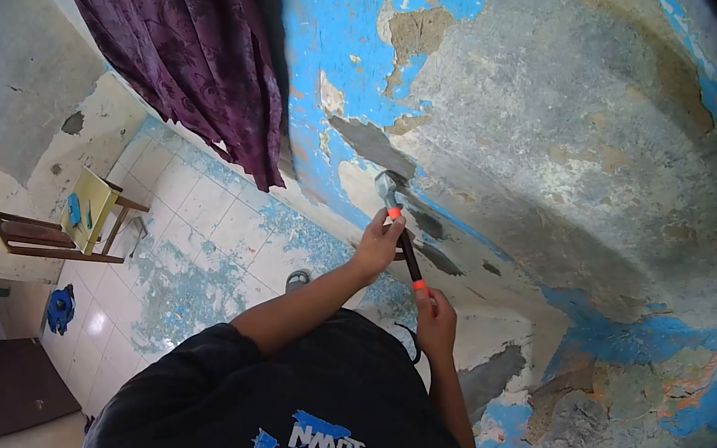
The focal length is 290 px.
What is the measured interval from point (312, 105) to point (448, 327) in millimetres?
437

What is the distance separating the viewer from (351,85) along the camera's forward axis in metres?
0.344

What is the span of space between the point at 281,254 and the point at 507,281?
1.173 metres

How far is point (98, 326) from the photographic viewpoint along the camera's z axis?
1.278m

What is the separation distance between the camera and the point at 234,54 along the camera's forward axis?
0.351 m

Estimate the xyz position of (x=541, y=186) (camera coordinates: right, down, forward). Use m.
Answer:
(0.228, -0.048, 0.297)

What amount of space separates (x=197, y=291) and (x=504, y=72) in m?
1.667

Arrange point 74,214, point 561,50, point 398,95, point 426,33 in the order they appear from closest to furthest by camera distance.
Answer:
1. point 561,50
2. point 426,33
3. point 398,95
4. point 74,214

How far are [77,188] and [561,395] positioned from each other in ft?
7.624

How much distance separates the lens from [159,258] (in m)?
1.437

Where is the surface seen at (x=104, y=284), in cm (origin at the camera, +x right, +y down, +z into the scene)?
(-176.5, 40.3, 135.1)

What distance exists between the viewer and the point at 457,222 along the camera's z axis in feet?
1.753

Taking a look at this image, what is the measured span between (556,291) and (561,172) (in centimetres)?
37.3

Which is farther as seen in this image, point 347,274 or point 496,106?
point 347,274

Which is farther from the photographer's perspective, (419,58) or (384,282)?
(384,282)

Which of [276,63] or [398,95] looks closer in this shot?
[398,95]

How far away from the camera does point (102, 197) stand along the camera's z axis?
1038 mm

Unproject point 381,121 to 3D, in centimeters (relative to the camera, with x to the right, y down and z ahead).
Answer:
(3.4, -14.5, 38.3)

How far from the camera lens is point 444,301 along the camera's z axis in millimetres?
473

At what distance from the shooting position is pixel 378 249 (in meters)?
0.455

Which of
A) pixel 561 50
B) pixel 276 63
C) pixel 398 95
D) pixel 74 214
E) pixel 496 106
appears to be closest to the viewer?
pixel 561 50

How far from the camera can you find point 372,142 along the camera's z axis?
0.449 metres

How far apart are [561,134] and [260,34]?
38.6 cm
